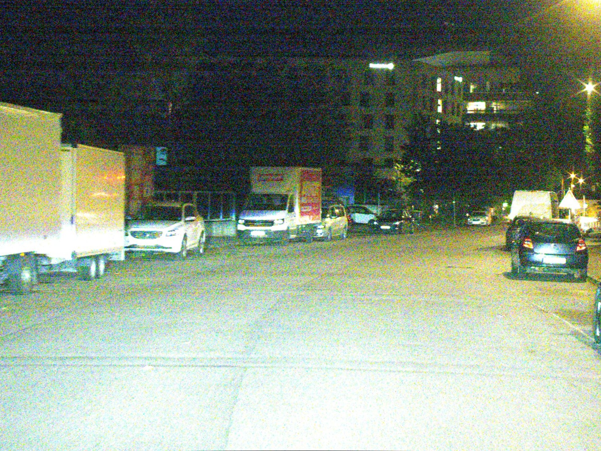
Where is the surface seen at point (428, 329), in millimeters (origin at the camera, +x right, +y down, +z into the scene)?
(1705, 1371, 17133)

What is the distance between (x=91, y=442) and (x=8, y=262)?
46.1 ft

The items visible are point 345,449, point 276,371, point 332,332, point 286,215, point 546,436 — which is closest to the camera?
point 345,449

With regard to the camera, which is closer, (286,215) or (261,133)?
(286,215)

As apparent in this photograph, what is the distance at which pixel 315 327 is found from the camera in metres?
16.9

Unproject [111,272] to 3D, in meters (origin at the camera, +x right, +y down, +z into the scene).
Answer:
(-4.08, 1.01, 27.70)

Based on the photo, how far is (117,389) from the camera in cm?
1089

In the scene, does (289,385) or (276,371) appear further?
(276,371)

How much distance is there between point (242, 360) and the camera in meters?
13.1

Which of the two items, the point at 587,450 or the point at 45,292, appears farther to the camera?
the point at 45,292

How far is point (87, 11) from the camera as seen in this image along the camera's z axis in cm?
3630

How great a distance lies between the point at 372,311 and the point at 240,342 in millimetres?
5457

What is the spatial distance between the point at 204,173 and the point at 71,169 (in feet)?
117

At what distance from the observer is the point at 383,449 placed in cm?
835

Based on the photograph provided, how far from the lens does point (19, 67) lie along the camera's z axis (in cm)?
3501

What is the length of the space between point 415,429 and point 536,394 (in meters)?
2.31

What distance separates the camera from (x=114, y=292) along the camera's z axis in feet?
76.0

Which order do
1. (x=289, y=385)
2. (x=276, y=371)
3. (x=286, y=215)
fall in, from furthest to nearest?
1. (x=286, y=215)
2. (x=276, y=371)
3. (x=289, y=385)

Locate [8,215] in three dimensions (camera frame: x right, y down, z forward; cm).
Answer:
(-459, -16, 2020)

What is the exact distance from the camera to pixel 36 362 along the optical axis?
12999mm

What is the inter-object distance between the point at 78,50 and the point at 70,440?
27314 mm

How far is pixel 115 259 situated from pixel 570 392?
687 inches

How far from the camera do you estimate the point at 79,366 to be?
12.5 m
